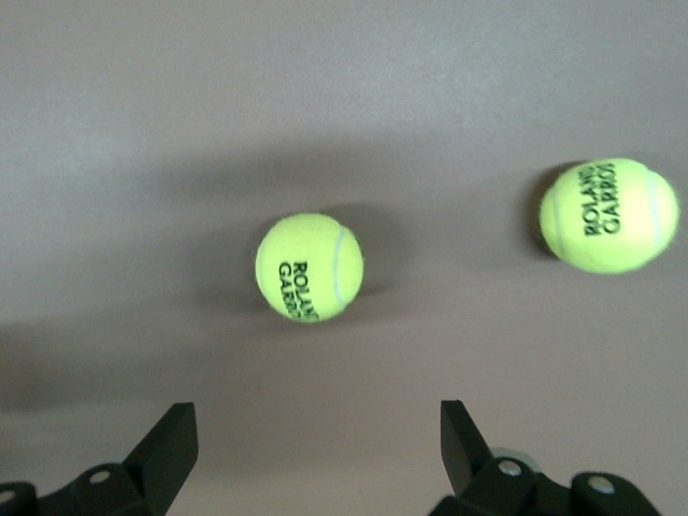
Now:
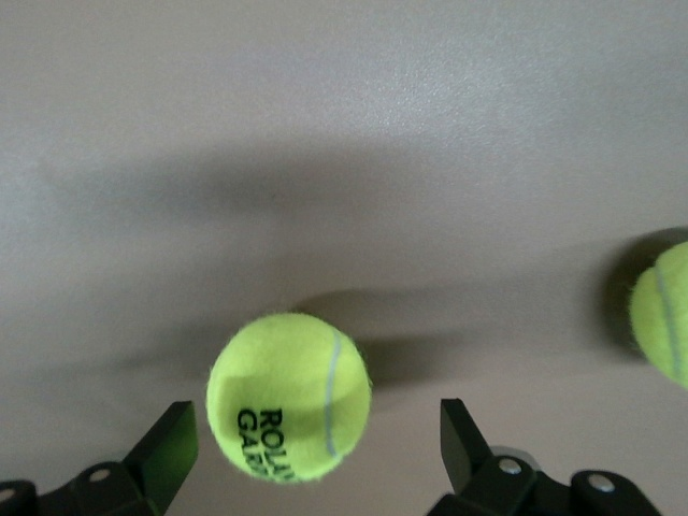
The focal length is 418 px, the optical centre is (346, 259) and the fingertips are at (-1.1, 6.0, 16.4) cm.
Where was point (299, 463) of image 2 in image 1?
[317, 300]
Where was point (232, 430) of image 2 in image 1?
[275, 277]
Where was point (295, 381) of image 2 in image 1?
[315, 247]
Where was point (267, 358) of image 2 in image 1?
[297, 234]
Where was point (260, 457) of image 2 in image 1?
[292, 294]
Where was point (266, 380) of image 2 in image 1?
[296, 246]
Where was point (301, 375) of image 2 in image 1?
[319, 244]
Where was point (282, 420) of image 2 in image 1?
[307, 268]
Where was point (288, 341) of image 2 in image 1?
[310, 225]
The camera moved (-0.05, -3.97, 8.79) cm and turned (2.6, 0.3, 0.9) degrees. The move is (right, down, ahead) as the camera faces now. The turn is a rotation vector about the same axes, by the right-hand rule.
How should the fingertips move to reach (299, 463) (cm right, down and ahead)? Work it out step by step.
Same point in image 1: (317, 300)
Lens distortion: small
Corrected for the turn = (317, 300) rotated by (-2.6, -0.3, -0.9) degrees = (315, 320)
Shift in y = 320 - 463 = -143 px
Pixels from centre = 320 - 259 = 61 px
Depth = (focal length * move down - pixels from centre * move ahead) / shift = (418 * (-3.97) - 61 * 8.79) / (-143) = (-1659.46 - 536.19) / (-143) = -2195.65 / (-143) = 15.4 cm
Right of the camera = (x - centre x) * depth / focal length = (299 - 346) * 15.4 / 418 = -1.7 cm
Down from the camera = (y - centre y) * depth / focal length = (463 - 259) * 15.4 / 418 = 7.5 cm
From the fingertips = (right, down, depth) - fingertips = (-1.7, 7.5, 15.4) - (-1.1, 6.0, 16.4) = (-0.6, 1.5, -1.0) cm
Would closing now pinch that exact spot? maybe
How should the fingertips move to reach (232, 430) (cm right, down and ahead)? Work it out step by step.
Same point in image 1: (275, 277)
Lens distortion: small
Corrected for the turn = (275, 277) rotated by (-2.6, -0.3, -0.9) degrees = (273, 297)
Shift in y = 297 - 430 = -133 px
Pixels from centre = 297 - 259 = 38 px
Depth = (focal length * move down - pixels from centre * move ahead) / shift = (418 * (-3.97) - 38 * 8.79) / (-133) = (-1659.46 - 334.02) / (-133) = -1993.48 / (-133) = 15.0 cm
Right of the camera = (x - centre x) * depth / focal length = (232 - 346) * 15.0 / 418 = -4.1 cm
Down from the camera = (y - centre y) * depth / focal length = (430 - 259) * 15.0 / 418 = 6.1 cm
From the fingertips = (right, down, depth) - fingertips = (-4.1, 6.1, 15.0) - (-1.1, 6.0, 16.4) = (-3.0, 0.1, -1.4) cm
Would closing now pinch that exact spot? maybe
